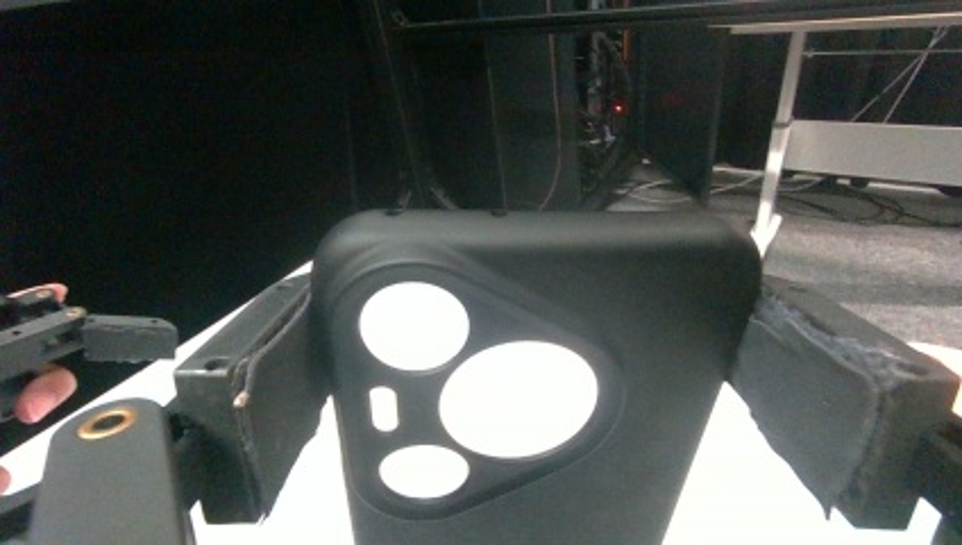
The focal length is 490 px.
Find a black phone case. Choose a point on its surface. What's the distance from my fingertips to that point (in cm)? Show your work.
Where the fingertips would meet: at (518, 300), depth ≈ 11.2 cm
Black phone case: at (534, 384), depth ≈ 8.7 cm
Forward = object depth - fingertip depth = 8.7 - 11.2 = -2.5 cm
Right of the fingertips ≈ 0.1 cm
Down from the fingertips ≈ 1.4 cm
Straight-line distance = √(forward² + right² + down²) = √((-2.5)² + 0.1² + 1.4²) = 2.9 cm
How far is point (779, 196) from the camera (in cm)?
185.7
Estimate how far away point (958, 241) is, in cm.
149.5
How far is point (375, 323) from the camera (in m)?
0.081
